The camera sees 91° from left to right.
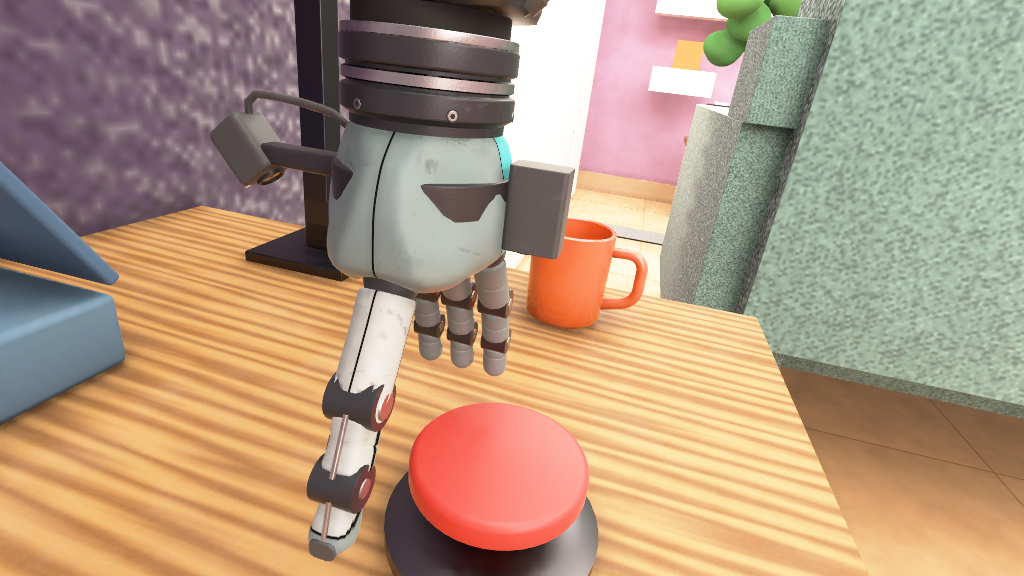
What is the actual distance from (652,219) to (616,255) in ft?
13.191

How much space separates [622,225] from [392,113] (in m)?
3.996

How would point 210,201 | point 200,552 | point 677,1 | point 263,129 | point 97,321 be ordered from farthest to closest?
point 677,1 → point 210,201 → point 97,321 → point 200,552 → point 263,129

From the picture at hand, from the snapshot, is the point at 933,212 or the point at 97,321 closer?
the point at 97,321

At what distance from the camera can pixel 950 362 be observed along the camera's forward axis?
1.072 metres

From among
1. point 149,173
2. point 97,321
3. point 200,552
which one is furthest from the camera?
point 149,173

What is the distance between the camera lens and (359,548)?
0.822 feet

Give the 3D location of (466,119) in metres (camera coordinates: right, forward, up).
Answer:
(-0.014, 0.155, 0.052)

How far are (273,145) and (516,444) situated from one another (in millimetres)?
178

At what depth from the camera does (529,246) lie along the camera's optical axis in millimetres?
179

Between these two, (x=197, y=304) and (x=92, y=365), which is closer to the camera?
(x=92, y=365)

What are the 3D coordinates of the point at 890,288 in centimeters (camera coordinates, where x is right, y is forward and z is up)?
(78.7, 105.1, -0.1)

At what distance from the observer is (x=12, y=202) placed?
28.5 centimetres

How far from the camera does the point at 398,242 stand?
0.512 feet

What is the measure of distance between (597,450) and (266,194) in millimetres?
736

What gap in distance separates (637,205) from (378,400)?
15.797ft

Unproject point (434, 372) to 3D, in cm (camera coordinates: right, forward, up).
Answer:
(-6.1, 39.9, -6.7)

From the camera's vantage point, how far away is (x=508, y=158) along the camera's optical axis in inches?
7.22

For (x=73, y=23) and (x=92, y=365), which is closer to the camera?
(x=92, y=365)

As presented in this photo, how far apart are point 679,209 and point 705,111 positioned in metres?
0.395

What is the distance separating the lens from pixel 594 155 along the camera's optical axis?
16.585 feet

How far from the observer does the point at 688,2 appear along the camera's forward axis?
412.6 cm

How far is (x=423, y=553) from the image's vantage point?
9.36 inches
